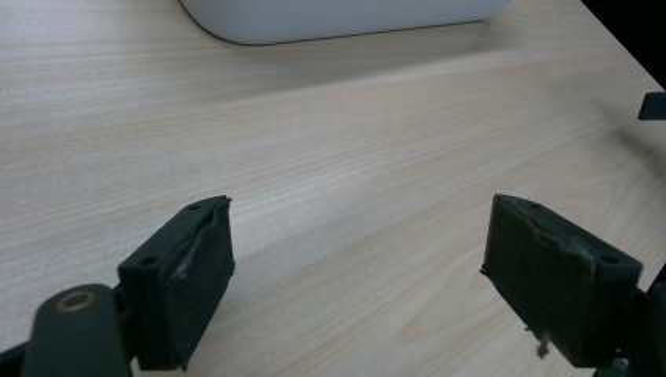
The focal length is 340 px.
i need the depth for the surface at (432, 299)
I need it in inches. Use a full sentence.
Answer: Along the camera's viewing axis, the surface at (432, 299) is 6.0 in out.
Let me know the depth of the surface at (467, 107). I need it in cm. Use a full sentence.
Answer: Relative to the camera, the surface at (467, 107) sits at a depth of 24.0 cm.
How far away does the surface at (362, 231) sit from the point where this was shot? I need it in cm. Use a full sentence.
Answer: The camera sees the surface at (362, 231) at a depth of 15.4 cm.
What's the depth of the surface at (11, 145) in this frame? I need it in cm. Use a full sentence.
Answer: In this image, the depth of the surface at (11, 145) is roughly 11.2 cm.
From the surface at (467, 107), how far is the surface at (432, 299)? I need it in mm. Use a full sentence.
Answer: The 3D distance between the surface at (467, 107) and the surface at (432, 299) comes to 147 mm.
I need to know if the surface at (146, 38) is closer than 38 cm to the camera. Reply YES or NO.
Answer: YES
